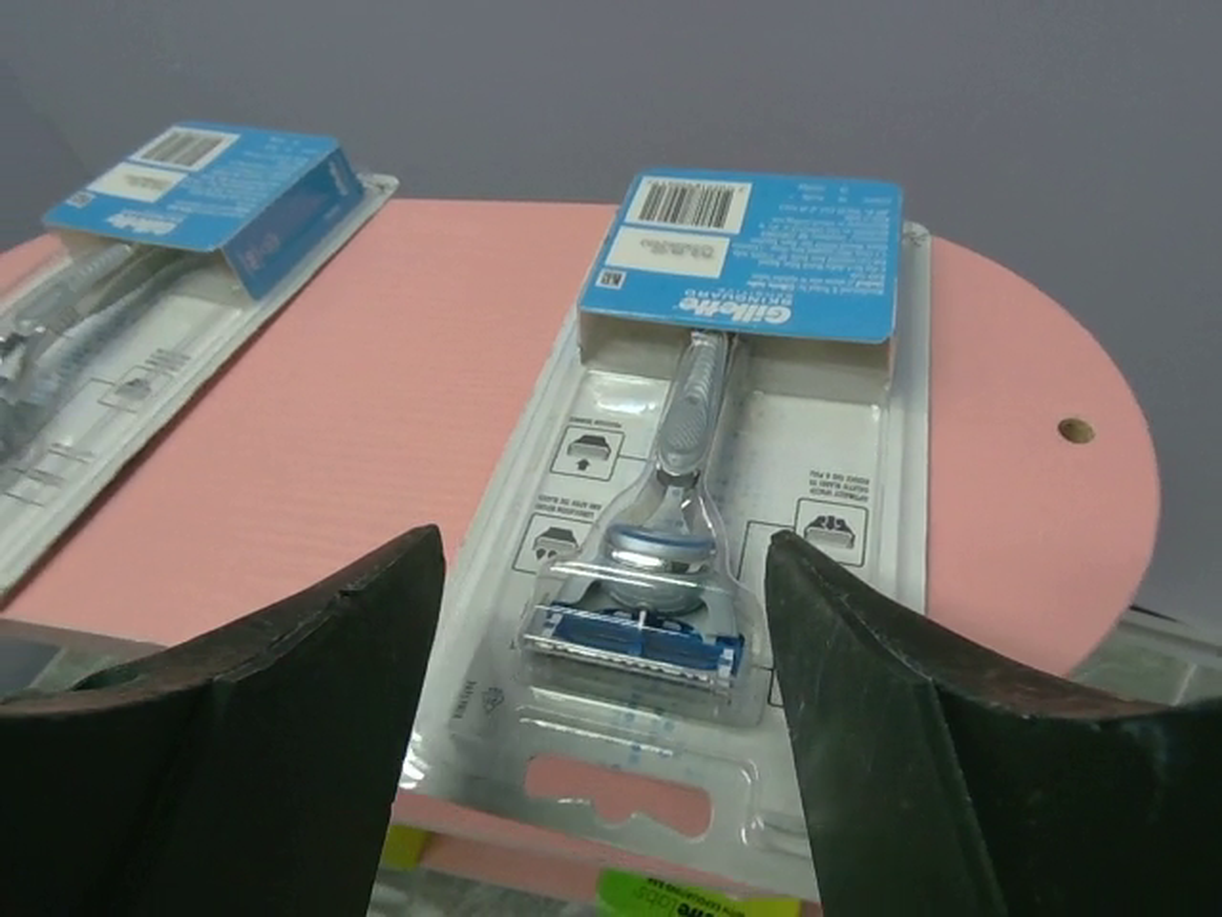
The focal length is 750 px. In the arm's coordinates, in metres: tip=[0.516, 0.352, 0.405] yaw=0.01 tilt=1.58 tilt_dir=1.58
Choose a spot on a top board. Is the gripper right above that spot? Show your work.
Top board: pixel (421, 381)
Where the gripper would land: (605, 574)
Gap right in the picture ≈ -0.057 m
Gap up in the picture ≈ 0.074 m
Picture right, in the arm's axes = (cos(yaw), sin(yaw)) = (cos(0.01), sin(0.01)) = (1.000, 0.010)
Picture up, in the arm's axes = (-sin(yaw), cos(yaw)) = (-0.010, 1.000)
Move = gap right × picture right + gap up × picture up = -0.057 × (1.000, 0.010) + 0.074 × (-0.010, 1.000) = (-0.058, 0.073) m
New position = tip + move = (0.516, 0.352) + (-0.058, 0.073) = (0.458, 0.425) m
Distance to move = √((-0.058)² + 0.073²) = 0.093 m
Lined up (within 0.02 m)? 0.093 ≥ 0.02, so no
